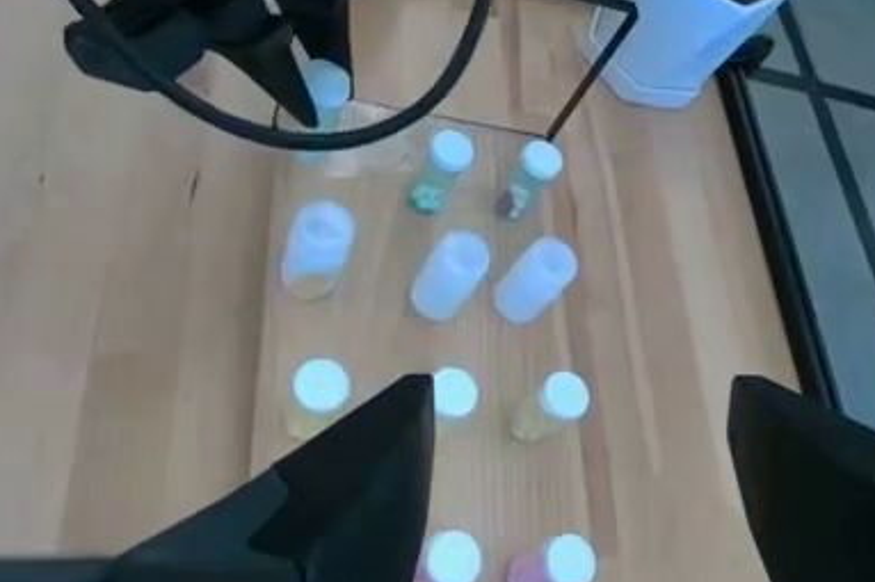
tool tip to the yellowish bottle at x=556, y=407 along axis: 25.7 cm
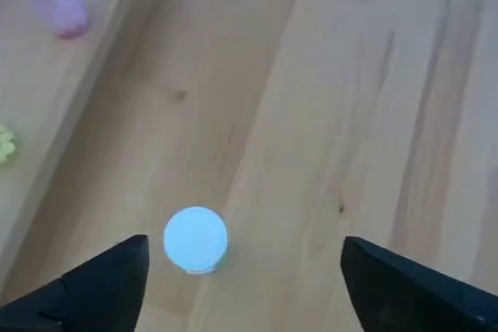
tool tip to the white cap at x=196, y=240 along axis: 3.3 cm
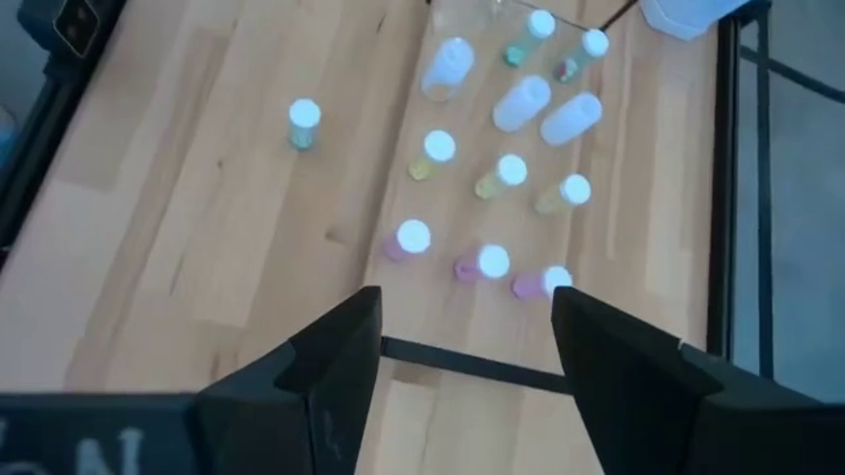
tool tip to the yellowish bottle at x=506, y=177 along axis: 26.3 cm
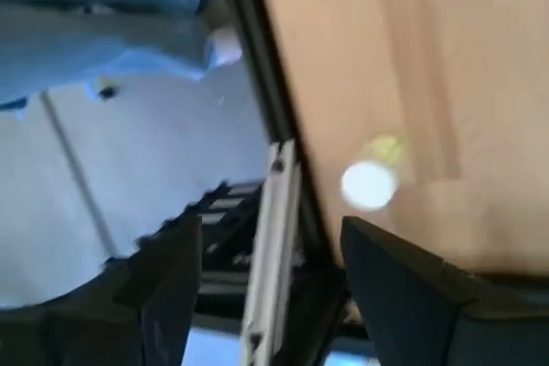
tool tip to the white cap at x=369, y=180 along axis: 7.0 cm
